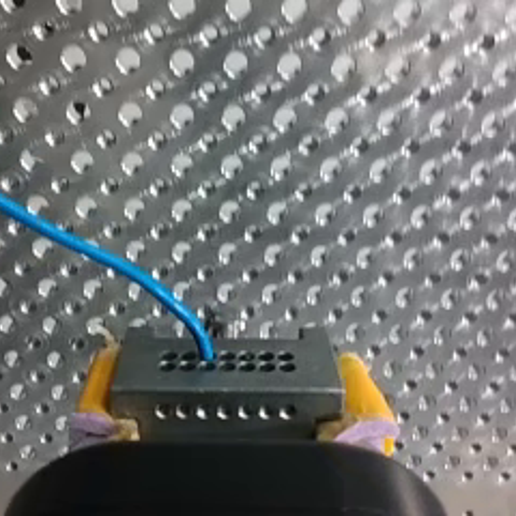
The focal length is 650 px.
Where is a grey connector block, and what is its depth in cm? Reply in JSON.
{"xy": [256, 394], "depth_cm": 13.4}
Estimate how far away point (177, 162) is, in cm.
26.2
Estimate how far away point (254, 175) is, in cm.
26.2
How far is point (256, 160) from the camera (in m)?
0.26
